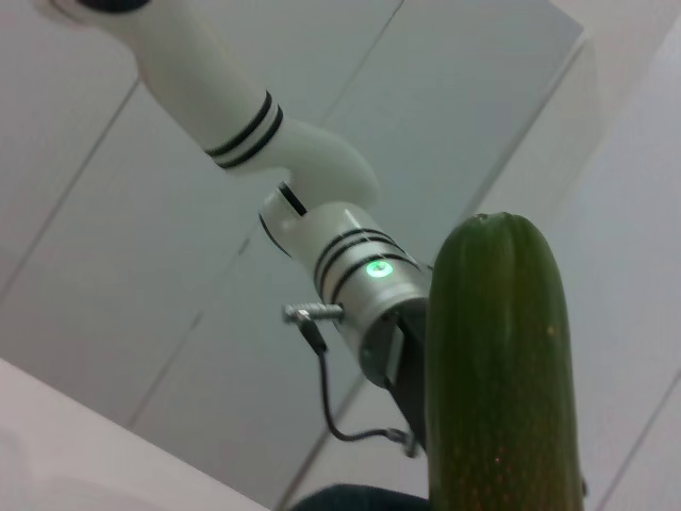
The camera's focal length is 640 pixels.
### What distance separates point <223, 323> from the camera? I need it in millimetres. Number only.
1152

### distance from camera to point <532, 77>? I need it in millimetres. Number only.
1159

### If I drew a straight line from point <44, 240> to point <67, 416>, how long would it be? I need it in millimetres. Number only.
561

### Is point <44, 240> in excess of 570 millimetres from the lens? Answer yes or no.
Yes.

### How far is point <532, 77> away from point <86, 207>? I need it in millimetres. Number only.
805

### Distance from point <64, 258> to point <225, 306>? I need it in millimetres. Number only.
276

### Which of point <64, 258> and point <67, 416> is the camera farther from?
point <64, 258>

